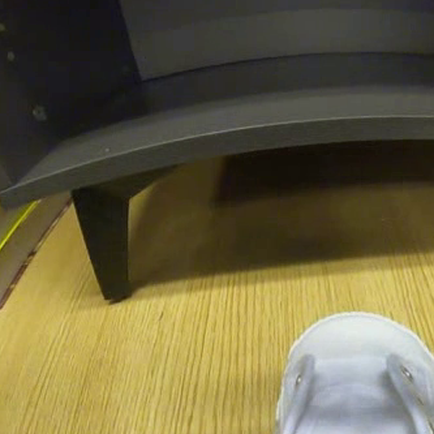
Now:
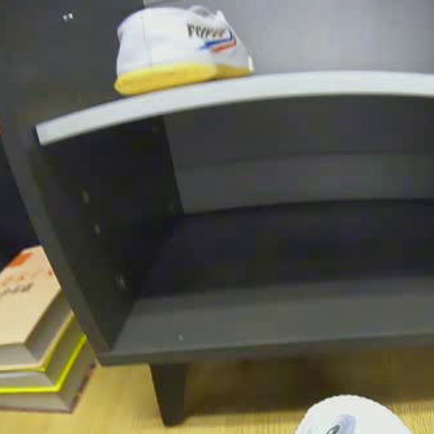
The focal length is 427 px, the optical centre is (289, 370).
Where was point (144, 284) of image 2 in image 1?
[72, 129]
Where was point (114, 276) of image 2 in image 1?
[28, 107]
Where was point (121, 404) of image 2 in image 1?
[58, 287]
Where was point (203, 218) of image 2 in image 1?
[162, 79]
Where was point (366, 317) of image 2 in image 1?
[377, 111]
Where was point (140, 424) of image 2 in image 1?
[77, 305]
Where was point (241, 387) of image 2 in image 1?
[210, 249]
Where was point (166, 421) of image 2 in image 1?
[108, 297]
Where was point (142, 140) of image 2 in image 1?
[90, 5]
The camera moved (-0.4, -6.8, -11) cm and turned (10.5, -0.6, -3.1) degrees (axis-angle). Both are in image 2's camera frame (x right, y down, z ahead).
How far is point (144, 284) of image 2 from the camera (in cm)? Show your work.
In image 1: (72, 129)
Lens distortion: too large to triangulate
Estimated depth ≈ 37.0 cm
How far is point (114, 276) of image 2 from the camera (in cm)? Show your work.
In image 1: (28, 107)
Lens distortion: too large to triangulate
Estimated depth ≈ 30.9 cm
